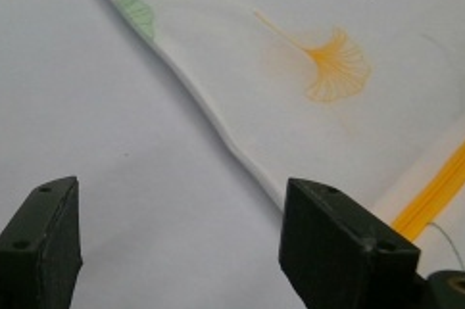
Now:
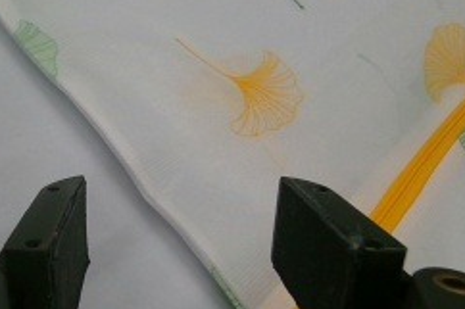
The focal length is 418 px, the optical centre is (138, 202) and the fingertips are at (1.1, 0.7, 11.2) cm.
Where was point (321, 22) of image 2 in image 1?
[387, 4]
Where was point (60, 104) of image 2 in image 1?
[155, 64]
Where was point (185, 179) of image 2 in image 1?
[266, 136]
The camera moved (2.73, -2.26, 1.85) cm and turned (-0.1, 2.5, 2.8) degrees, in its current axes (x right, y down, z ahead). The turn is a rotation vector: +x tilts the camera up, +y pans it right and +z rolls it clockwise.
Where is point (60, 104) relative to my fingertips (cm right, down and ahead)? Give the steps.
Same point in image 1: (155, 64)
Lens distortion: small
Corrected for the turn = (155, 64) rotated by (0.1, -2.5, -2.8) degrees = (130, 63)
Disparity in x = 130 - 60 = 70 px
Pixels from centre = 130 - 138 = -8 px
Depth = (focal length * move right - pixels from centre * move ahead) / disparity = (418 * 2.73 - (-8) * 1.85) / 70 = (1141.14 - (-14.8)) / 70 = 1155.94 / 70 = 16.5 cm
Right of the camera = (x - centre x) * depth / focal length = (60 - 138) * 16.5 / 418 = -3.1 cm
Down from the camera = (y - centre y) * depth / focal length = (104 - 202) * 16.5 / 418 = -3.9 cm
From the fingertips = (right, down, depth) - fingertips = (-3.1, -3.9, 16.5) - (1.1, 0.7, 11.2) = (-4.2, -4.6, 5.3) cm
Between the fingers? no
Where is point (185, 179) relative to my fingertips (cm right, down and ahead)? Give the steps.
Same point in image 1: (266, 136)
Lens distortion: small
Corrected for the turn = (266, 136) rotated by (0.1, -2.5, -2.8) degrees = (243, 130)
Disparity in x = 243 - 185 = 58 px
Pixels from centre = 243 - 138 = 105 px
Depth = (focal length * move right - pixels from centre * move ahead) / disparity = (418 * 2.73 - 105 * 1.85) / 58 = (1141.14 - 194.25) / 58 = 946.89 / 58 = 16.3 cm
Right of the camera = (x - centre x) * depth / focal length = (185 - 138) * 16.3 / 418 = 1.8 cm
Down from the camera = (y - centre y) * depth / focal length = (179 - 202) * 16.3 / 418 = -0.9 cm
From the fingertips = (right, down, depth) - fingertips = (1.8, -0.9, 16.3) - (1.1, 0.7, 11.2) = (0.7, -1.6, 5.1) cm
Between the fingers? no
